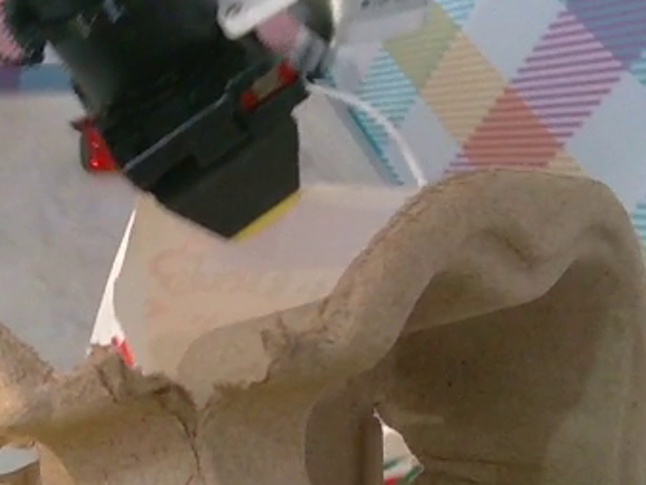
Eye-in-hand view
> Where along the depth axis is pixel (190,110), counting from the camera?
Its depth is about 25 centimeters.
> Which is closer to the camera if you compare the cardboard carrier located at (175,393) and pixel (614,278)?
That's the cardboard carrier located at (175,393).
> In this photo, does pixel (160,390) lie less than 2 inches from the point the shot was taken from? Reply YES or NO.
NO
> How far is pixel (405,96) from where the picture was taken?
89 centimeters from the camera.
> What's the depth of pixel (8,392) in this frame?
Maybe 7 centimeters.
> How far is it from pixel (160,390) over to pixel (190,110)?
They're about 18 centimeters apart.
